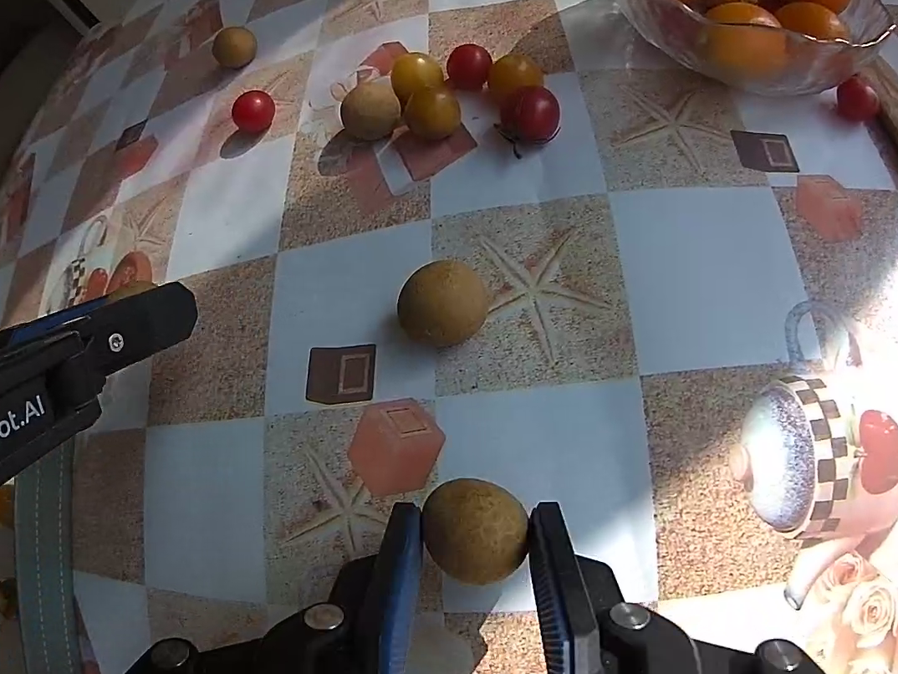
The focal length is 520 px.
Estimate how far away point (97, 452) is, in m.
0.19
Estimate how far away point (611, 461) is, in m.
0.14
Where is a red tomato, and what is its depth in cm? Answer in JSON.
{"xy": [469, 63], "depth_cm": 17.4}
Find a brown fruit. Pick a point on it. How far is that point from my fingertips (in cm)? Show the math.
Where the fingertips would meet: pixel (476, 532), depth ≈ 12.9 cm
Brown fruit: pixel (474, 527), depth ≈ 11.4 cm
Forward = object depth − fingertip depth = 11.4 − 12.9 = -1.5 cm
Right of the fingertips ≈ -0.1 cm
Down from the fingertips ≈ -0.6 cm
Total distance = √(forward² + right² + down²) = √((-1.5)² + (-0.1)² + (-0.6)²) = 1.6 cm
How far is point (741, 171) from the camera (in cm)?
15.7
